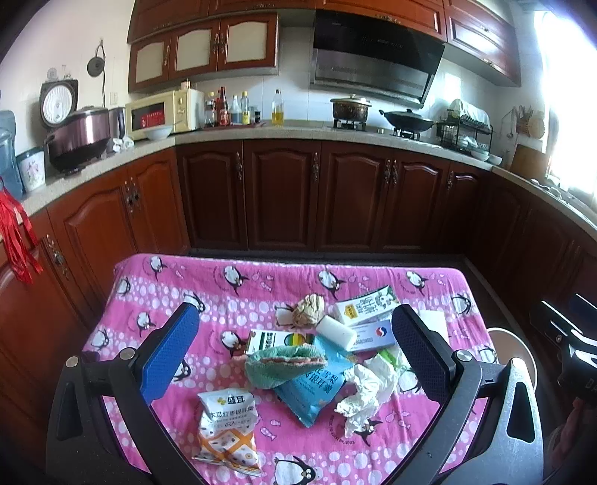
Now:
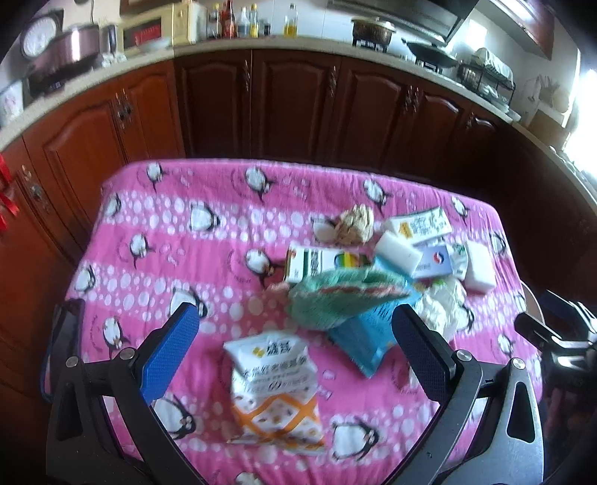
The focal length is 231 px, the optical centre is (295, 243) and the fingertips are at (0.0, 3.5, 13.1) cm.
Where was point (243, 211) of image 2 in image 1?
[222, 301]
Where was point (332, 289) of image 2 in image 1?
[268, 359]
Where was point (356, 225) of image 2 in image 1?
[305, 312]
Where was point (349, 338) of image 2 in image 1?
[289, 396]
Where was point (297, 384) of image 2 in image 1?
[243, 423]
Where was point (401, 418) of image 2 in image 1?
[338, 461]
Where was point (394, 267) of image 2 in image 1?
[332, 343]
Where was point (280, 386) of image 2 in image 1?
[232, 424]
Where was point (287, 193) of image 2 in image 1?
[255, 287]
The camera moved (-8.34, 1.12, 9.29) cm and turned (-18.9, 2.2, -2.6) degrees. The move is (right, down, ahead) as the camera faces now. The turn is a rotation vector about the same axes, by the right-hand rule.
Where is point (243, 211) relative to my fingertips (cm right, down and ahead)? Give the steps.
In image 1: (222, 301)
Lens distortion: too large to triangulate
Depth by eye ~ 35.2 cm
Right of the camera ~ -8.0 cm
Down from the camera ~ -5.1 cm
Offset = (right, down, depth) - fingertips = (-8.0, -5.1, 35.2) - (0.0, 3.5, 13.1) = (-8.0, -8.6, 22.1) cm
If I closed now, would that point be between the fingertips? no
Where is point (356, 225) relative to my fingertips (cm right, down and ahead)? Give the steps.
In image 1: (305, 312)
Lens distortion: small
With the camera's turn undone = (305, 312) rotated by (18.9, -2.2, 2.6) degrees = (295, 234)
Parallax in x = 295 - 356 = -61 px
Pixels from centre = 295 - 295 = 0 px
Depth = (focal length * move right - pixels from centre * move ahead) / parallax = (231 * (-8.34) - 0 * 9.29) / (-61) = (-1926.54 - 0) / (-61) = -1926.54 / (-61) = 31.6 cm
Right of the camera ~ 8.6 cm
Down from the camera ~ -2.5 cm
Offset = (right, down, depth) - fingertips = (8.6, -2.5, 31.6) - (0.0, 3.5, 13.1) = (8.6, -6.0, 18.5) cm
If I closed now, would that point be between the fingertips? no
